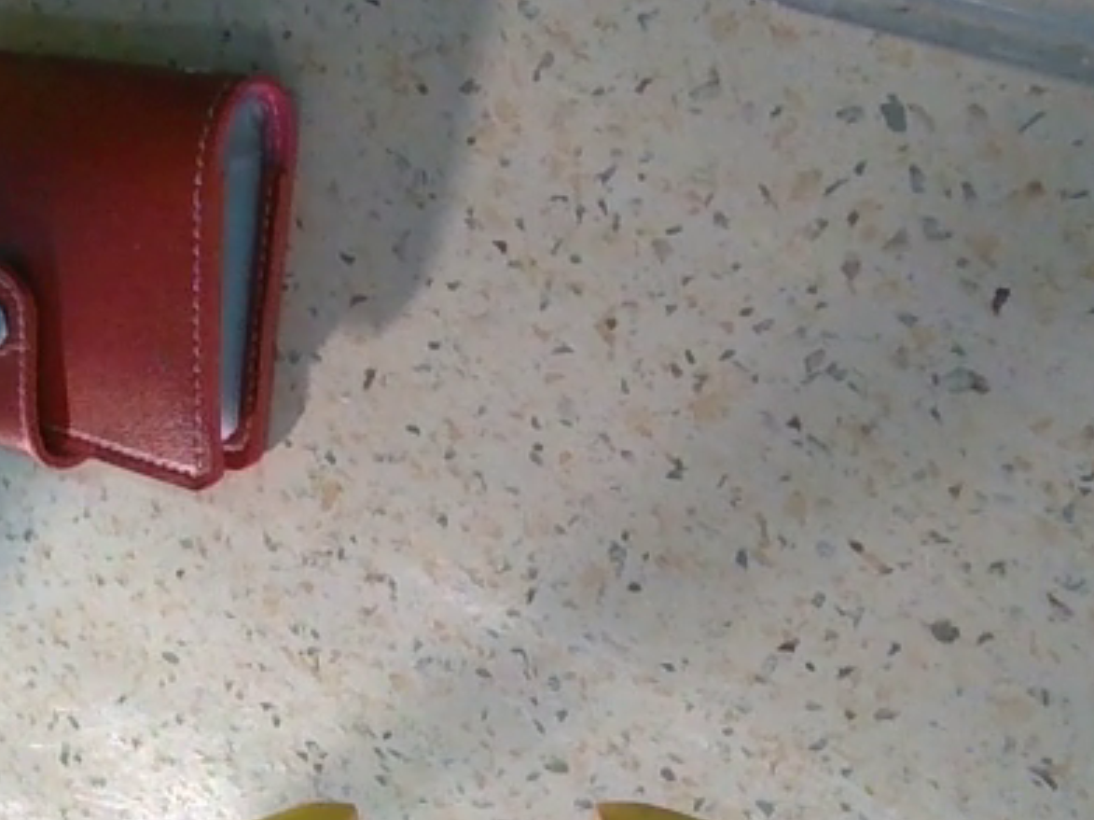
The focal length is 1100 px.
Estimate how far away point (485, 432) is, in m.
0.191
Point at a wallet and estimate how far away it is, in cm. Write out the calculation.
Position in the image: (71, 222)
Edge pixels: (41, 459), (79, 61)
Apparent span = √((79 − 41)² + (459 − 61)²) = 400 px
Real span ≈ 7.6 cm
Distance = focal length × real span ÷ apparent span = 1100 × 7.6 ÷ 400 = 20.9 cm
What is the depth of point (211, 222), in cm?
18.6
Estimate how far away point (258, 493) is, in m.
0.218
